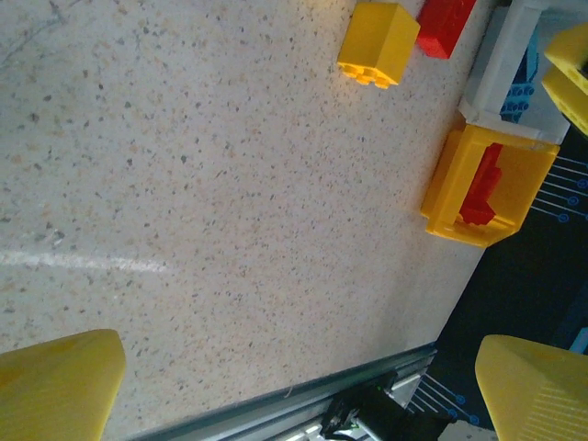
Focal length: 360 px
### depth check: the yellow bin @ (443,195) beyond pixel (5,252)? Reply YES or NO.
YES

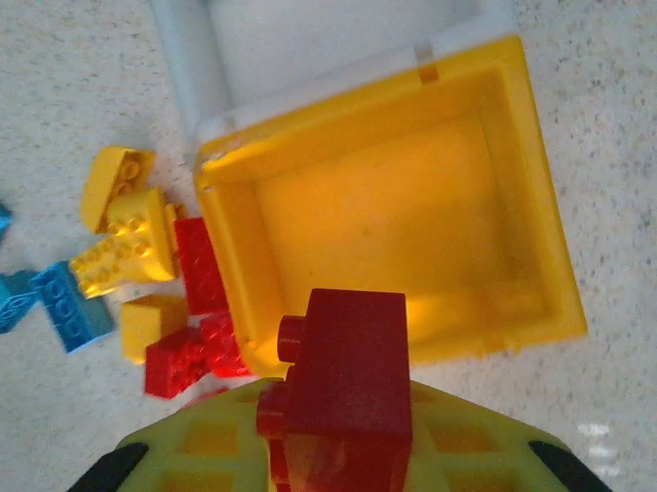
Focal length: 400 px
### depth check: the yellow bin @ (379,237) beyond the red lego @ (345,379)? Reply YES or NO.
YES

